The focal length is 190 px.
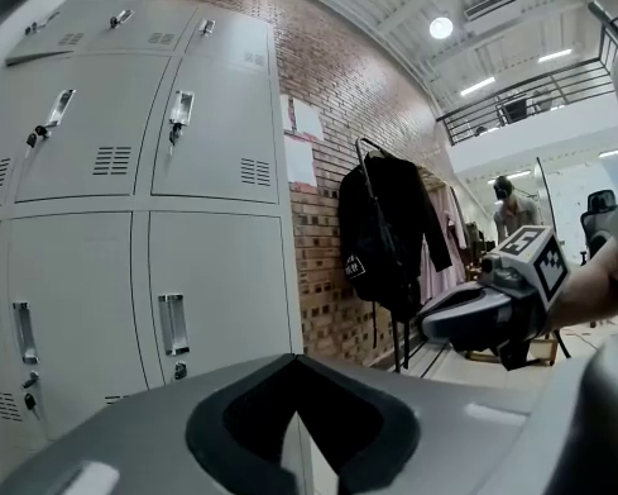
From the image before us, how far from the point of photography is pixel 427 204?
94.1 cm

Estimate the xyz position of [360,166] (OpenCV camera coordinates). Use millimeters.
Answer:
(276, -426, 966)

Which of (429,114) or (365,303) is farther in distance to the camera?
(429,114)

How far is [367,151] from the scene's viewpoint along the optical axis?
46.59 inches

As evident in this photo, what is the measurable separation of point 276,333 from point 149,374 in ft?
0.829

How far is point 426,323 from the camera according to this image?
0.601ft

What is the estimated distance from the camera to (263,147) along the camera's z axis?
0.427 meters

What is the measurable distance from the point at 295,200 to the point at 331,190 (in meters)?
0.293

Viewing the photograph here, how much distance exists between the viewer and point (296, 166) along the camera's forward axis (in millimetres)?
1004

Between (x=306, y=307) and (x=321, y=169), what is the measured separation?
804 millimetres

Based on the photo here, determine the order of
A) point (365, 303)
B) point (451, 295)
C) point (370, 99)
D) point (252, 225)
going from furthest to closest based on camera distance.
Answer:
point (370, 99) → point (365, 303) → point (252, 225) → point (451, 295)

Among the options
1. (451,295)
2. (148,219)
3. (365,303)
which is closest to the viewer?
(451,295)

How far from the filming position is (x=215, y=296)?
31.3cm

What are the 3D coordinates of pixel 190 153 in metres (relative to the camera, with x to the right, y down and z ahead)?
(-0.234, -0.194, 0.323)

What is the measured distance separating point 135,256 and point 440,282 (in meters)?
1.746

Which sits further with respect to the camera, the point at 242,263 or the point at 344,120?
the point at 344,120

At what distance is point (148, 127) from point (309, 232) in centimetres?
80.4

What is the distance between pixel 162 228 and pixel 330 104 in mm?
1568

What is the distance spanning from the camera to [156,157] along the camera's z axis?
0.282 metres

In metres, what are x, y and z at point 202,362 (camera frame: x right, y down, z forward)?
(-0.187, 0.206, 0.275)

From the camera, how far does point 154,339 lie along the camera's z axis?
236mm

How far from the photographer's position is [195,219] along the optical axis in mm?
314

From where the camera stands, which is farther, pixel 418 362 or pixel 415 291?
pixel 418 362
